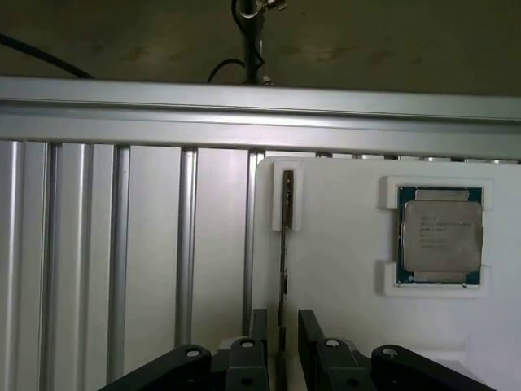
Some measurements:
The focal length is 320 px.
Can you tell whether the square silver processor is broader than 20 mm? yes
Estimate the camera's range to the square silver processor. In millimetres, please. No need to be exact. In camera coordinates, the square silver processor has a depth of 167 mm.
